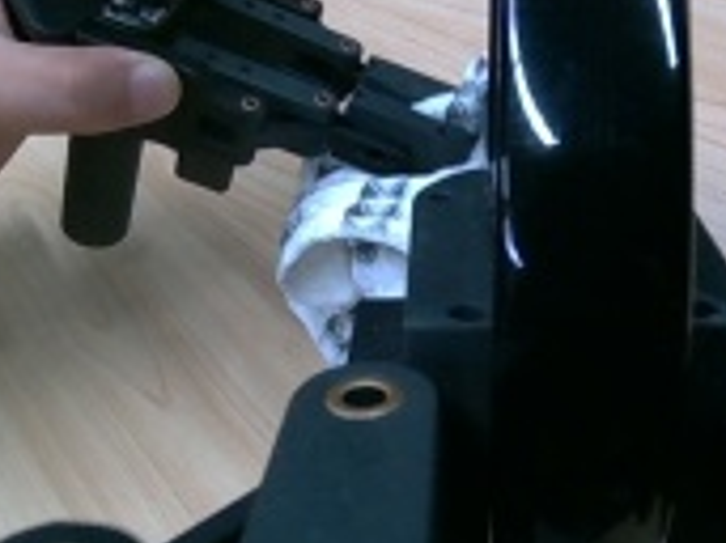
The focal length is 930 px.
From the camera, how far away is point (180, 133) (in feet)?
0.870

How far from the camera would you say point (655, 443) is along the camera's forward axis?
0.223 ft

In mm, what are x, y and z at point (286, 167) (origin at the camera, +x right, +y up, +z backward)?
(-31, 44, -387)

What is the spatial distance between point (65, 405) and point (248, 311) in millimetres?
68

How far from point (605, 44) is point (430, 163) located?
21.2 centimetres

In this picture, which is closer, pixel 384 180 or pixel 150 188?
pixel 384 180

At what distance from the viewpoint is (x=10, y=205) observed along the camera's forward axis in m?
0.419

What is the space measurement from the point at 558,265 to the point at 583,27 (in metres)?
0.017

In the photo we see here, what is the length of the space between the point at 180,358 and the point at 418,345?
0.857 ft

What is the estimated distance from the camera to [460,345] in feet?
0.262

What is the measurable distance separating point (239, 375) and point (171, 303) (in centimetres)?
4.9

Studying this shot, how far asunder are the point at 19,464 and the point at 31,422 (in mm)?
16

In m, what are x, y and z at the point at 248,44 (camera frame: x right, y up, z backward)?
(-0.035, 0.071, -0.286)

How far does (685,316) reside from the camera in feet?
0.213

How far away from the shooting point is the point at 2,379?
34.9 centimetres

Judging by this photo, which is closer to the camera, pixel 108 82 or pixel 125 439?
pixel 108 82

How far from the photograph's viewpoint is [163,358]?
0.335 m

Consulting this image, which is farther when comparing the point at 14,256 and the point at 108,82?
the point at 14,256

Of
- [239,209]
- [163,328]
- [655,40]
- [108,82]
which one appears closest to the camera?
[655,40]

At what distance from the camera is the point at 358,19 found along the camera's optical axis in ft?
1.474

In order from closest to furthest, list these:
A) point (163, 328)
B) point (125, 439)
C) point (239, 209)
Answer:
point (125, 439) → point (163, 328) → point (239, 209)

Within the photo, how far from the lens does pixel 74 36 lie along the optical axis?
0.251 m

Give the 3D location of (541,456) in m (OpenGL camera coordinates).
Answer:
(0.013, -0.014, -0.069)
